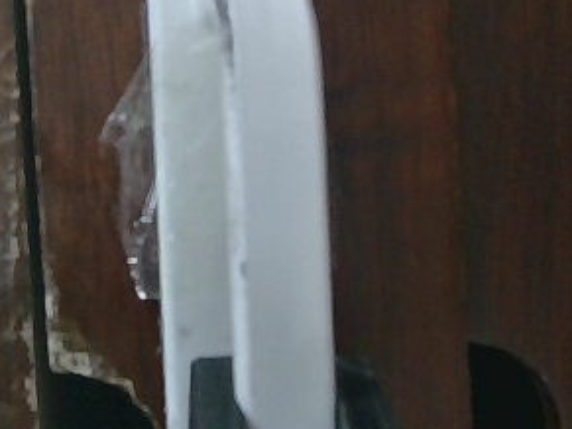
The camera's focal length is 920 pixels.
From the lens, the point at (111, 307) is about 6.7 inches away.
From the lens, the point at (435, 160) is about 7.1 inches away.
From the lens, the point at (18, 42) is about 6.5 inches away.
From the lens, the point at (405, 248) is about 7.1 inches away.
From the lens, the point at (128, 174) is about 6.6 inches away.
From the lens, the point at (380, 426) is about 5.1 inches away.
